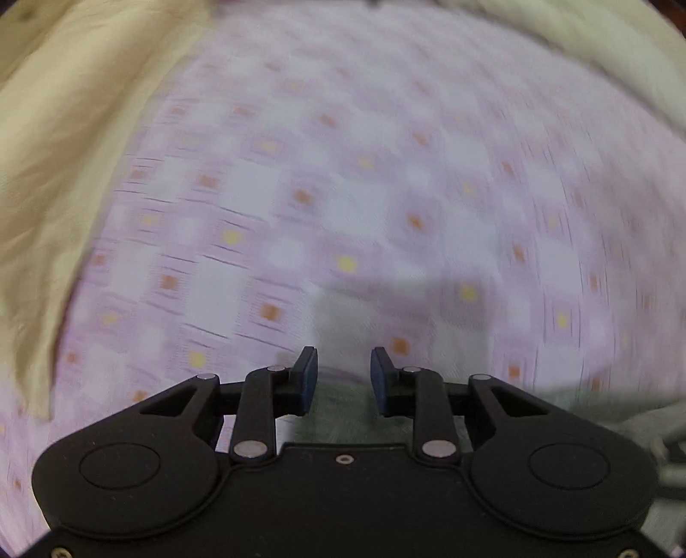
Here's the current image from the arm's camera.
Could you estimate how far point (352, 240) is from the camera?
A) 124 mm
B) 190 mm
B
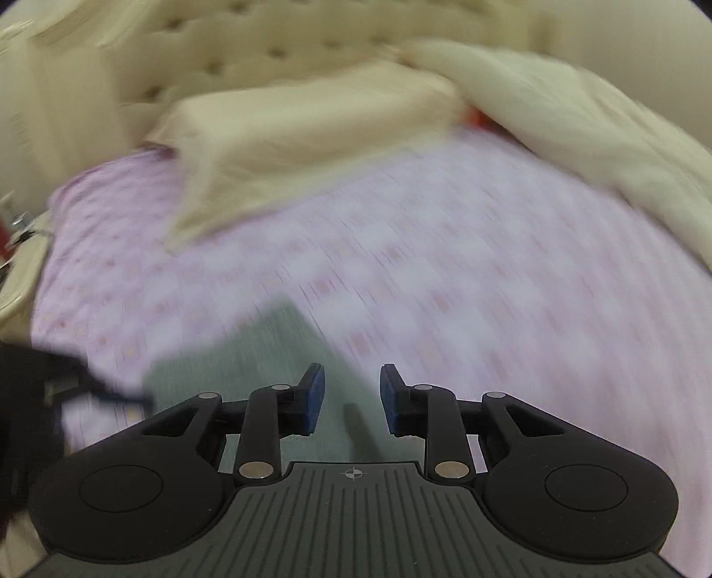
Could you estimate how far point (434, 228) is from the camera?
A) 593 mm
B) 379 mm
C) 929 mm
B
